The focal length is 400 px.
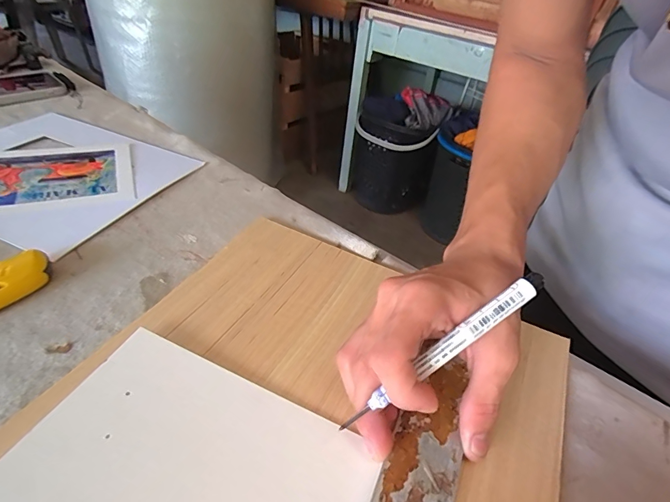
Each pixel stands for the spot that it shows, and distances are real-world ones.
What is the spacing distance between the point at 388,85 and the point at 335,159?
50.9 centimetres

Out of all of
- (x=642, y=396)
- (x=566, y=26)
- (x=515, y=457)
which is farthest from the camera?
(x=566, y=26)

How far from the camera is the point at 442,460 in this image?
0.680 ft

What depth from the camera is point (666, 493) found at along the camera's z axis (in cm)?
21.6

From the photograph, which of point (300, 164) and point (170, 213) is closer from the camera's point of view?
point (170, 213)

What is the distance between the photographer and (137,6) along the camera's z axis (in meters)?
1.150

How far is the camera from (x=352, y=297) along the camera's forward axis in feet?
0.991

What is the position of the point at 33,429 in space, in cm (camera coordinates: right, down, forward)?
(-15.4, 9.1, 20.2)

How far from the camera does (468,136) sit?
1.454m

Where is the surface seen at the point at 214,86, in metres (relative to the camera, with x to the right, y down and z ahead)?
(-0.425, -0.580, 1.398)

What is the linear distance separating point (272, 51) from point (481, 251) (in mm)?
1578

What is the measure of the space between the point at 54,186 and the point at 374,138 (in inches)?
56.60

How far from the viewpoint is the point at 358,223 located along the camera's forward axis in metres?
1.850

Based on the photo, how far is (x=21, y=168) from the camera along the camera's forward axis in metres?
0.389

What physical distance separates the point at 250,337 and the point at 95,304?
11.4 centimetres

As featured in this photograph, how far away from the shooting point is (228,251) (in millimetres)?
330

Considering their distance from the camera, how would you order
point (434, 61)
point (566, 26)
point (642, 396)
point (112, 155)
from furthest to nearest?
point (434, 61)
point (112, 155)
point (566, 26)
point (642, 396)

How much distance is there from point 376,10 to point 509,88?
1.358m

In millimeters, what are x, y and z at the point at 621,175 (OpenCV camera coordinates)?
(249, -66, 345)

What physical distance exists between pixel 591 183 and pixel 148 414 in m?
0.402

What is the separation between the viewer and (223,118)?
4.887 feet

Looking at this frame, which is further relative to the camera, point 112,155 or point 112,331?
point 112,155

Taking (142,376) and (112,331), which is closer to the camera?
(142,376)
